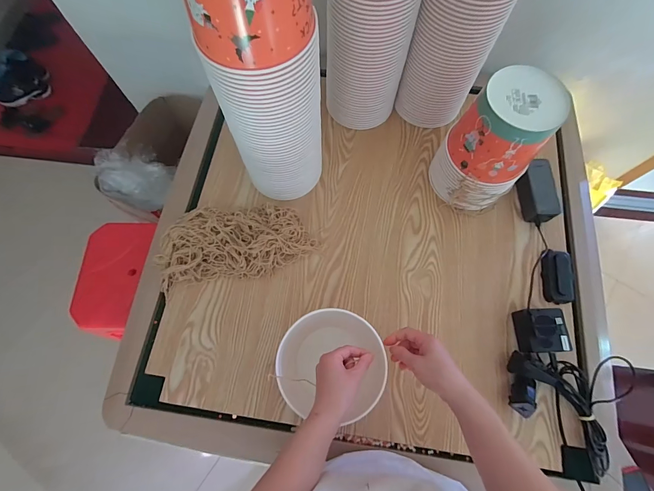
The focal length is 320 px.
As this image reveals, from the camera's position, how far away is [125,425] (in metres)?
0.57

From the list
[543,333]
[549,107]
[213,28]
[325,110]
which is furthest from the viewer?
[325,110]

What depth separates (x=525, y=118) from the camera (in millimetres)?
494

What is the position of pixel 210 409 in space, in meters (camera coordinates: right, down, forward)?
(-0.211, 0.296, 0.574)

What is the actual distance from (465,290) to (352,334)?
24.4cm

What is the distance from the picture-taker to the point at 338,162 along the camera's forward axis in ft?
2.42

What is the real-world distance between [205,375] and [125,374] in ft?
0.50

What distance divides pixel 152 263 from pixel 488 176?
0.67 meters

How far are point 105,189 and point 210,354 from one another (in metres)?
0.65

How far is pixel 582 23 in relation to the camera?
1185mm

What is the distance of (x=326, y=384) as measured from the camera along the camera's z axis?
43.6 centimetres

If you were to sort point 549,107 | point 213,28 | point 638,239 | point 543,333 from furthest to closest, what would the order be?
point 638,239, point 543,333, point 549,107, point 213,28

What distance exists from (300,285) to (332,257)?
0.290 ft

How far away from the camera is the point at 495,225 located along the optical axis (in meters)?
0.69

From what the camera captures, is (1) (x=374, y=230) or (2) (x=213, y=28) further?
(1) (x=374, y=230)

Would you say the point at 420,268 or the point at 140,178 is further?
the point at 140,178

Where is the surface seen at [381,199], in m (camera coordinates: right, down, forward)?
(0.120, -0.102, 0.706)

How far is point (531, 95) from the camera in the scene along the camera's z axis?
509 mm

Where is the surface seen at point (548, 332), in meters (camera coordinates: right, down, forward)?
(0.389, 0.152, 0.559)

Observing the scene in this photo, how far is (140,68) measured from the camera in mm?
1075

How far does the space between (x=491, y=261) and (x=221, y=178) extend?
607 millimetres

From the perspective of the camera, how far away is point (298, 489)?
0.37 meters

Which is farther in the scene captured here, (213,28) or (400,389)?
(400,389)
